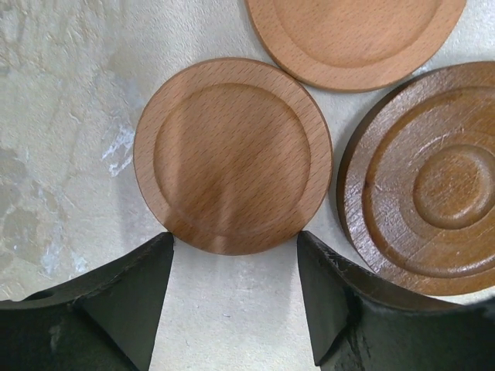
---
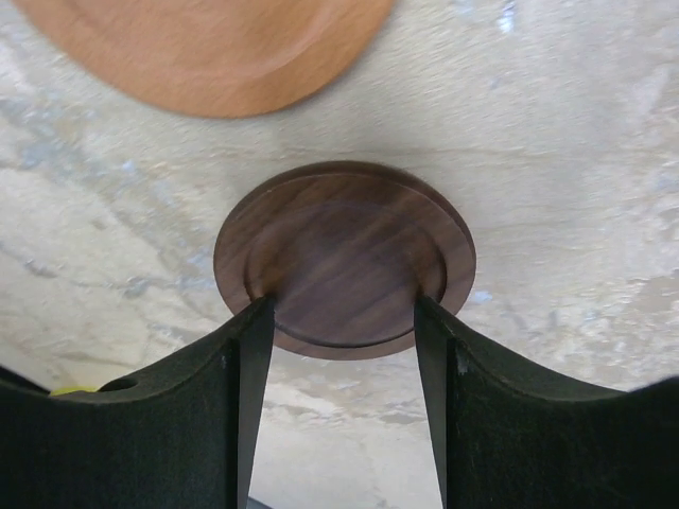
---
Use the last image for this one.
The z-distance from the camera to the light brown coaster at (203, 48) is 9.5 cm.
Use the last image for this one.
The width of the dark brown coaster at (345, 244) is 8.7 cm.
